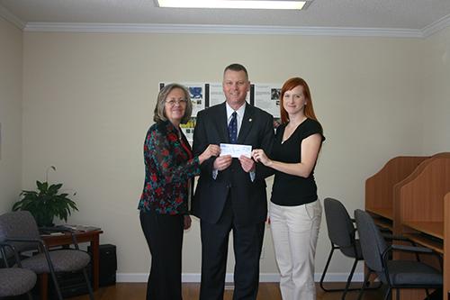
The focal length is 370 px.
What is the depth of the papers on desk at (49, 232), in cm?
377.5
